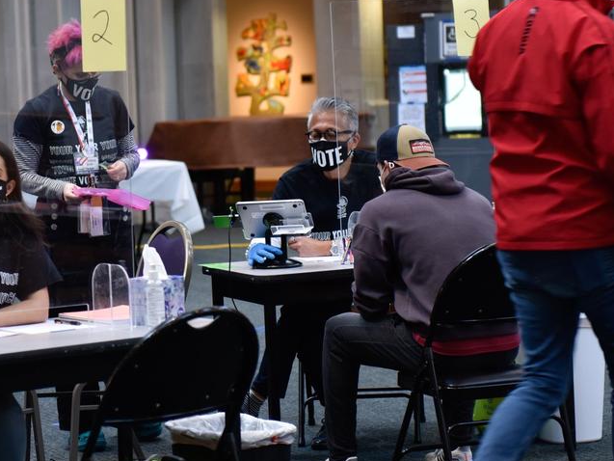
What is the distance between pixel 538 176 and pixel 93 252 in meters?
1.77

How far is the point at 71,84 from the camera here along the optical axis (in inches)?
318

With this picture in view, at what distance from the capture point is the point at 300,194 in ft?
33.6

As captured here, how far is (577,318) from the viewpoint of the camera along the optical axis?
6.66 m

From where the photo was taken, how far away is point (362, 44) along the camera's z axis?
1155cm

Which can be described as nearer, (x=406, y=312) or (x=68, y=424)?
(x=406, y=312)

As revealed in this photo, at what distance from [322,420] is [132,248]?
269cm

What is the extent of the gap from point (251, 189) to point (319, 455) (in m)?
16.6

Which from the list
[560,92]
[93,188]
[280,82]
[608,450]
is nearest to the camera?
[560,92]

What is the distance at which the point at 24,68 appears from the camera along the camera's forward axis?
809cm

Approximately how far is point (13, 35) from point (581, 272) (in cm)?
181

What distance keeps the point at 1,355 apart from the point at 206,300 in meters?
10.0

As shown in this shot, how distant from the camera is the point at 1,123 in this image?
25.3 ft

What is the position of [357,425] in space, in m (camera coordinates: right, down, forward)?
(0.19, 0.74, 10.38)

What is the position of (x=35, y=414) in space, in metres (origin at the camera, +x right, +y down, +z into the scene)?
(-0.82, 0.55, 8.26)

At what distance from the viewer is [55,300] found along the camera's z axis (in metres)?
7.60

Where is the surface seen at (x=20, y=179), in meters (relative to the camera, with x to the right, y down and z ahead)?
(-0.77, -0.14, 7.42)

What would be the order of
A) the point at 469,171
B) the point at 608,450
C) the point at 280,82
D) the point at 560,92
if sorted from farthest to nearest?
the point at 280,82 > the point at 469,171 > the point at 608,450 > the point at 560,92

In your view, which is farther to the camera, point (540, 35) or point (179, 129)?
point (179, 129)

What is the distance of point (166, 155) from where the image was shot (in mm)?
26017

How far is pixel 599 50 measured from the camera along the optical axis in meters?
6.32

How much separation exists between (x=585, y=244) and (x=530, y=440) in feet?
1.62

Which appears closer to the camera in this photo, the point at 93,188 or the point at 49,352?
the point at 49,352
